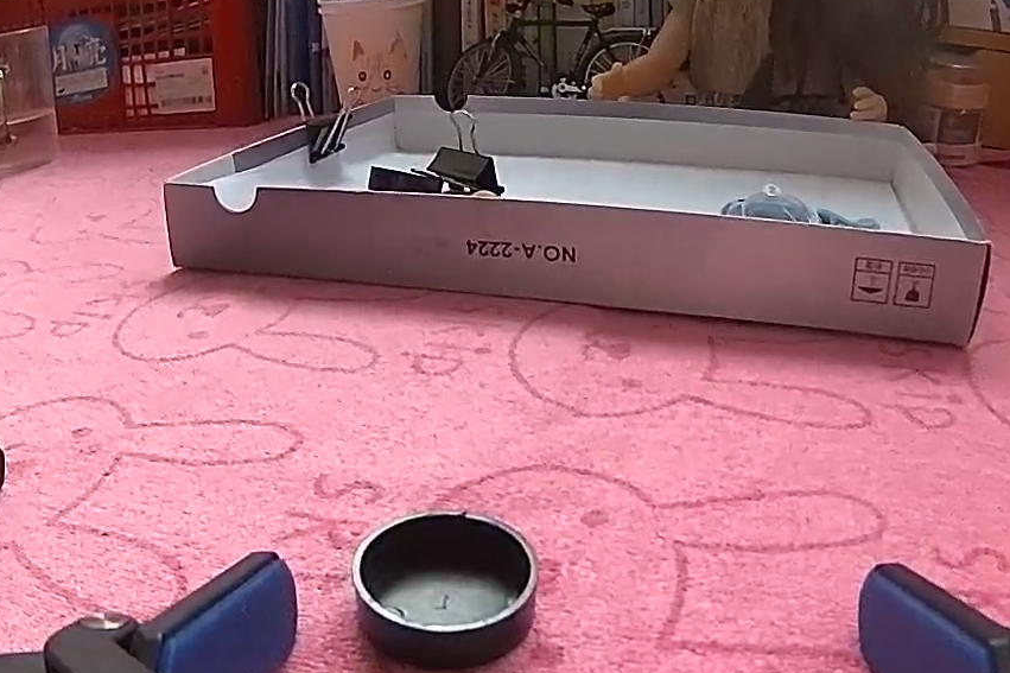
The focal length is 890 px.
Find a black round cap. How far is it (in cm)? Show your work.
Pixel: (445, 586)
Endpoints: (355, 591), (534, 591)
Apparent span = 534 - 355 = 179 px
Real span: about 3.3 cm
Depth = focal length * real span / apparent span = 890 * 3.3 / 179 = 16.4 cm
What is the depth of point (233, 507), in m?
0.19
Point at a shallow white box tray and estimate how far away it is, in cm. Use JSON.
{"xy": [649, 216], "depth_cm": 27.5}
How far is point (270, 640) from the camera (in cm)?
12.8
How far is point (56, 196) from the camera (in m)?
0.46
